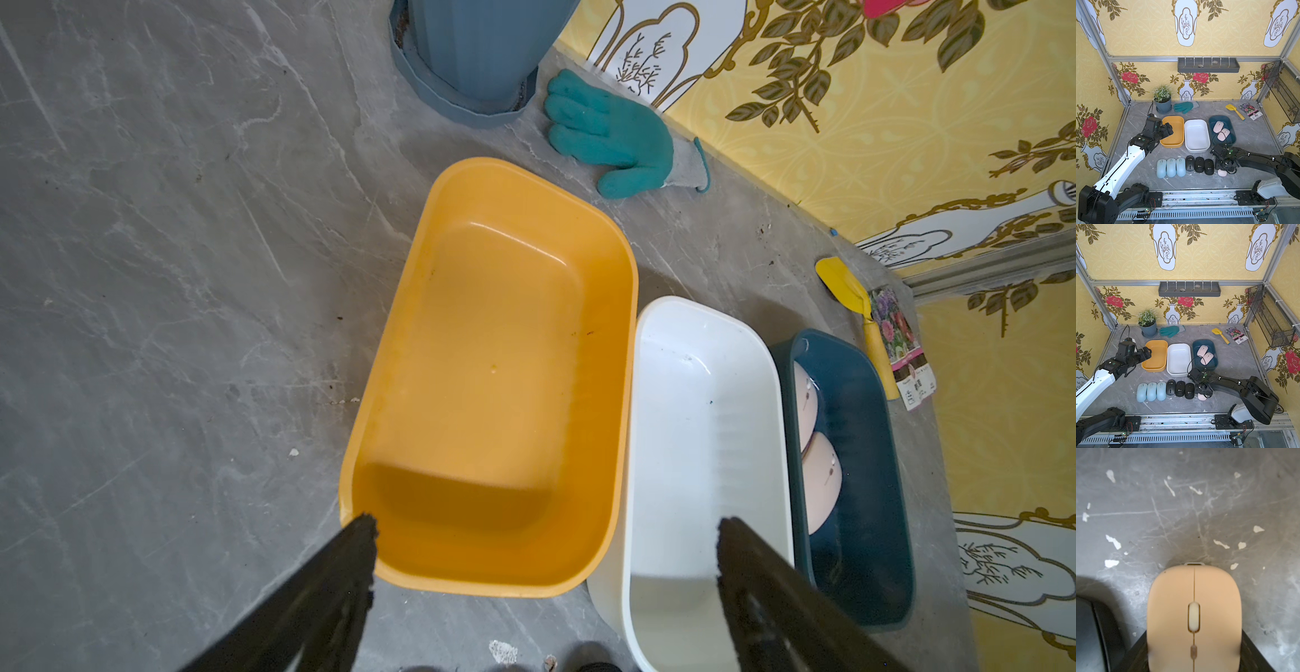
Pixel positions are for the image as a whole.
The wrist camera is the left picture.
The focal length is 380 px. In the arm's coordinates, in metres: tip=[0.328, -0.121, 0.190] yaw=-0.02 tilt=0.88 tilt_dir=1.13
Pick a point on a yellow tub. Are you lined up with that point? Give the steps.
Yellow tub: at (494, 348)
Going straight down, the gripper lands at: (420, 486)
Error right in the image ≈ 0.047 m
Error up in the image ≈ 0.093 m
Image right, in the arm's axes = (cos(yaw), sin(yaw)) = (cos(-0.02), sin(-0.02)) = (1.000, -0.020)
Image up, in the arm's axes = (-sin(yaw), cos(yaw)) = (0.020, 1.000)
Move = error right · image right + error up · image up = 0.047 · (1.000, -0.020) + 0.093 · (0.020, 1.000) = (0.049, 0.092) m
Goal = tip + move = (0.328, -0.121) + (0.049, 0.092) = (0.377, -0.029) m
Length of the move = √(0.049² + 0.092²) = 0.104 m
Lined up (within 0.02 m)? 0.104 ≥ 0.02, so no
